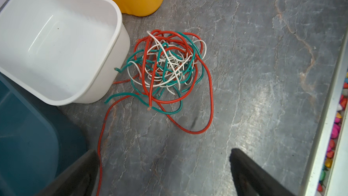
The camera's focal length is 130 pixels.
Question: Estimate the distance between the fingertips and the white bin at 119,19.
Answer: 0.173 meters

